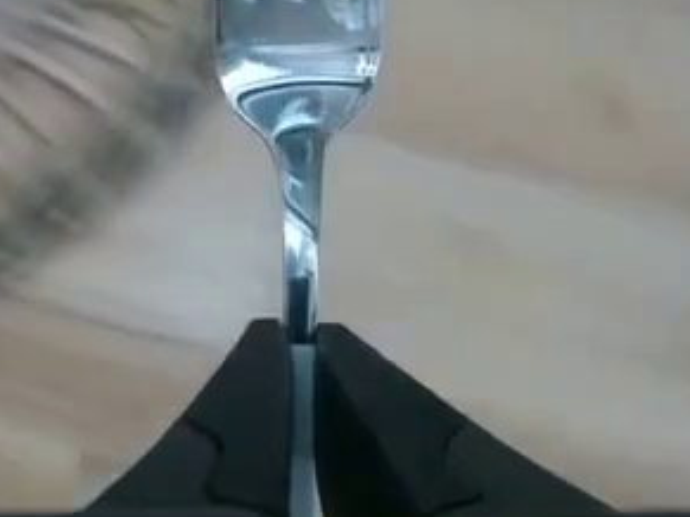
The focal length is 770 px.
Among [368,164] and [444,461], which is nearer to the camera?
[444,461]

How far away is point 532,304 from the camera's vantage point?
9.11 inches

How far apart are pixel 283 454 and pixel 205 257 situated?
16.7 centimetres

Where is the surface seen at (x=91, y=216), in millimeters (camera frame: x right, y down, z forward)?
(-78, -13, 229)

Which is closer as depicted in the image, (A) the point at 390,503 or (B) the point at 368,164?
(A) the point at 390,503

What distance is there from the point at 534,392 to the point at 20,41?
20.0 centimetres

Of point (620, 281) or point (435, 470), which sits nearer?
point (435, 470)

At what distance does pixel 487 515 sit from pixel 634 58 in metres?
0.231

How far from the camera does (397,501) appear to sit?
0.067m

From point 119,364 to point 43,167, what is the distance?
0.069 m

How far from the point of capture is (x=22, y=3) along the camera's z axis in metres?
0.257

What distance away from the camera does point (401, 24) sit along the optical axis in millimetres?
262

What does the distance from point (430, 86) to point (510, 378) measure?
9.6 cm

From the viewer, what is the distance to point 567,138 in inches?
9.83

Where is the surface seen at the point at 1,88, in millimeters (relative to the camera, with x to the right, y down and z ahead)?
(-116, -57, 244)

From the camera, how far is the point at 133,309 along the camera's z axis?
0.734 ft

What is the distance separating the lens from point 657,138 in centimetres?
25.0

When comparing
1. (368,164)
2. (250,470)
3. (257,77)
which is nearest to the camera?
(250,470)

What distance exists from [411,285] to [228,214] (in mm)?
59

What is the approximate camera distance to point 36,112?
9.53 inches

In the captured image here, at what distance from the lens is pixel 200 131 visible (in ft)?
0.787

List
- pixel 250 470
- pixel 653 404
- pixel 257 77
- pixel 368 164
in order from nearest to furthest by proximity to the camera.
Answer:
pixel 250 470, pixel 257 77, pixel 653 404, pixel 368 164

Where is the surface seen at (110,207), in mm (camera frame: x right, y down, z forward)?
(-73, -16, 231)
